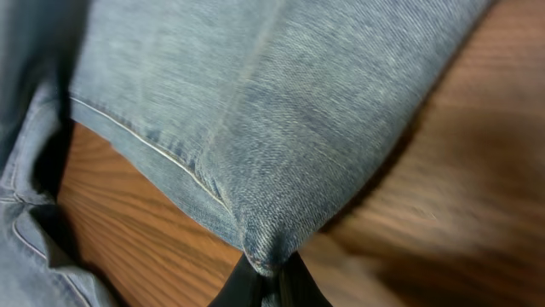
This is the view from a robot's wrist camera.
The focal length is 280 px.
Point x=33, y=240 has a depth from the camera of 10 in.
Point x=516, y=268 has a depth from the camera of 3 in.
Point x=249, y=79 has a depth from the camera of 6 in.
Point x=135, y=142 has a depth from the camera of 8 in.
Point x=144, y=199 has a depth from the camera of 8 in.
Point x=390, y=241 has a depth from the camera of 4 in.
